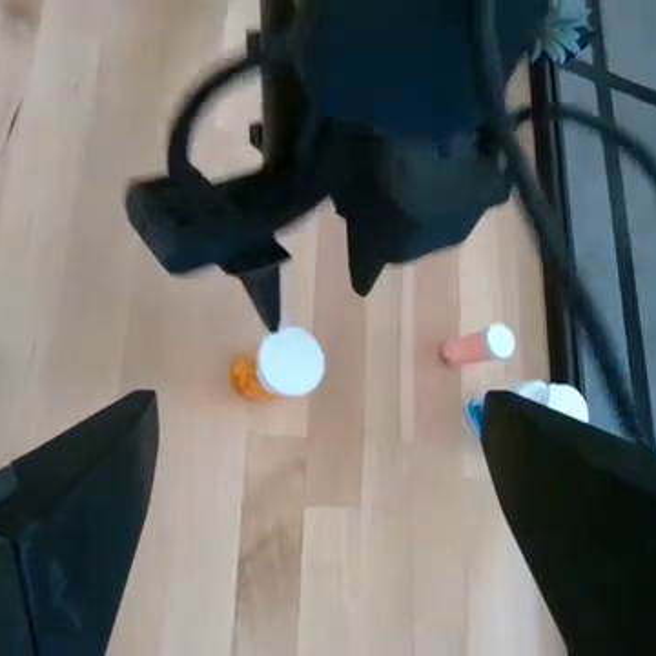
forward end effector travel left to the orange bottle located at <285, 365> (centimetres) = 25
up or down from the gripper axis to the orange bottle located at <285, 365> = down
